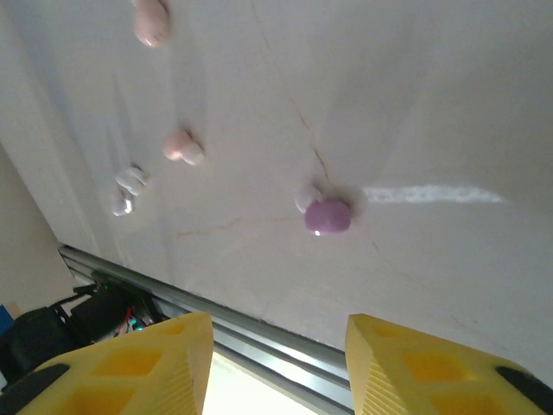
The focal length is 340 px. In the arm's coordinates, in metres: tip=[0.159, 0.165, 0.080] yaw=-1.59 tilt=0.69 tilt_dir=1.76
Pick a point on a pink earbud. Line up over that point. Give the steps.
Pink earbud: at (152, 29)
Going straight down, the gripper lands at: (386, 217)
Gap right in the picture ≈ -0.127 m
Gap up in the picture ≈ 0.060 m
Picture right, in the arm's axes = (cos(yaw), sin(yaw)) = (cos(-1.59), sin(-1.59)) = (-0.019, -1.000)
Picture up, in the arm's axes = (-sin(yaw), cos(yaw)) = (1.000, -0.019)
Move = gap right × picture right + gap up × picture up = -0.127 × (-0.019, -1.000) + 0.060 × (1.000, -0.019) = (0.062, 0.126) m
Target = tip + move = (0.159, 0.165) + (0.062, 0.126) = (0.221, 0.291) m
Length of the move = √(0.062² + 0.126²) = 0.140 m
Lined up already (within 0.02 m)? 0.140 ≥ 0.02, so no
